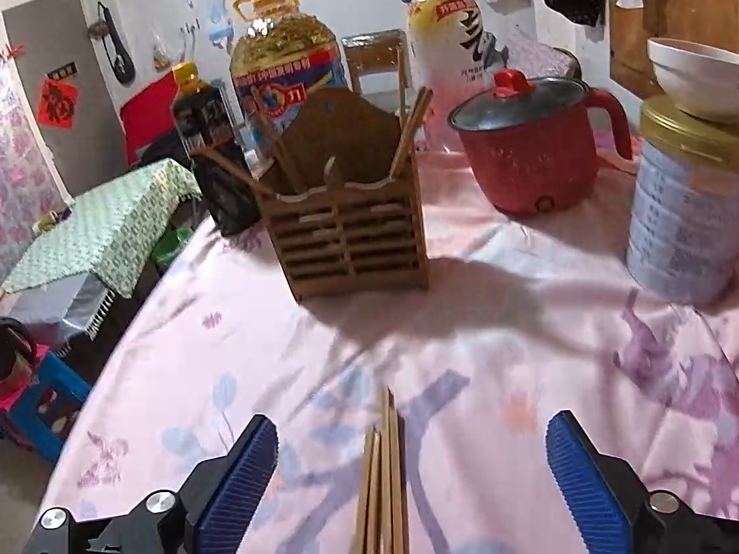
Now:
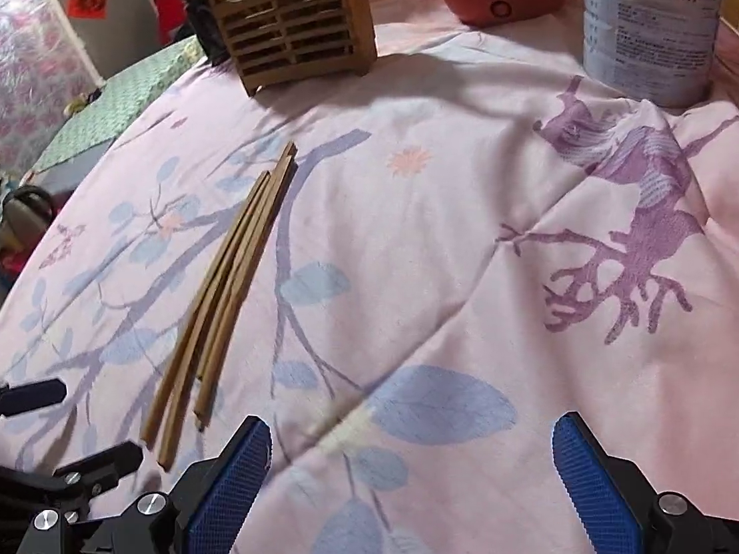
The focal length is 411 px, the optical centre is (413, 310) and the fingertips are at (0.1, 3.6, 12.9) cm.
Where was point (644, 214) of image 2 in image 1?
[721, 450]
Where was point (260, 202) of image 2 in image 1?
[384, 469]
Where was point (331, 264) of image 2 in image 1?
[491, 539]
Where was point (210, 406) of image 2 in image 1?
out of view
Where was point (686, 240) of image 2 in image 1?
out of view
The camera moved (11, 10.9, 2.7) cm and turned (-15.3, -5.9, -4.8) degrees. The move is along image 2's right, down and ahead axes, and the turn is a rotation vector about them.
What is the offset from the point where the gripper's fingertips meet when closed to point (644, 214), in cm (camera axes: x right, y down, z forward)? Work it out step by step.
Same point in image 1: (721, 450)
Lens distortion: too large to triangulate
Estimated depth ~ 18.5 cm
Right of the camera ~ 12.0 cm
Down from the camera ~ -5.0 cm
Offset = (right, down, depth) - fingertips = (12.0, -5.0, 18.5) - (0.1, 3.6, 12.9) = (11.9, -8.6, 5.6) cm
If I closed now, would that point be between the fingertips? no
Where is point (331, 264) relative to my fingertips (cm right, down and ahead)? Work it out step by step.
Same point in image 1: (491, 539)
Lens distortion: significant, but it mostly cancels in the depth
Corrected for the turn = (491, 539) rotated by (15.3, 5.9, 4.8) degrees = (512, 421)
Parallax in x = 512 - 331 = 181 px
Pixels from centre = 512 - 413 = 99 px
Depth = (focal length * move right - pixels from centre * move ahead) / parallax = (411 * 11 - 99 * 2.7) / 181 = (4521 - 267.3) / 181 = 4253.7 / 181 = 23.5 cm
Right of the camera = (x - centre x) * depth / focal length = (331 - 413) * 23.5 / 411 = -4.7 cm
Down from the camera = (y - centre y) * depth / focal length = (264 - 310) * 23.5 / 411 = -2.6 cm
Offset = (right, down, depth) - fingertips = (-4.7, -2.6, 23.5) - (0.1, 3.6, 12.9) = (-4.8, -6.2, 10.6) cm
If I closed now, would that point be between the fingertips? no
